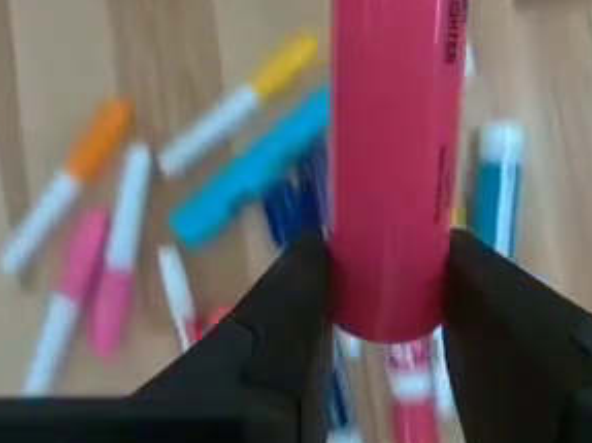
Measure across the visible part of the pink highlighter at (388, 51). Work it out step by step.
True span ≈ 1.7 cm
Edge pixels: (332, 50), (464, 53)
Apparent span = √((464 - 332)² + (53 - 50)²) = 132 px
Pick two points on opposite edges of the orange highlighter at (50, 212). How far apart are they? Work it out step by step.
True span ≈ 8.8 cm
Edge pixels: (8, 273), (128, 101)
Apparent span = √((128 - 8)² + (273 - 101)²) = 210 px
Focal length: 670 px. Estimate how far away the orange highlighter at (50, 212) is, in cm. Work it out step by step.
Depth = focal length × true span / apparent span = 670 × 8.8 / 210 = 28.1 cm
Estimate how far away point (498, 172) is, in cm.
27.0
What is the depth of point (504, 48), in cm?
29.3
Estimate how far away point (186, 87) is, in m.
0.291
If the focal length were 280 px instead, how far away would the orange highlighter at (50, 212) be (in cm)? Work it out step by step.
Depth = focal length × true span / apparent span = 280 × 8.8 / 210 = 11.7 cm
